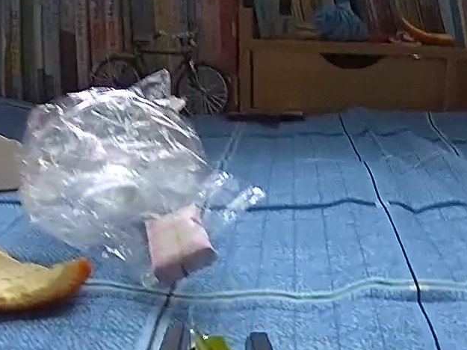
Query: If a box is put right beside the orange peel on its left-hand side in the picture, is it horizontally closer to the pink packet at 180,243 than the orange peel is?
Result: no
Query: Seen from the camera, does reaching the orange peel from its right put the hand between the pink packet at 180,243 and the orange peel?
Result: yes
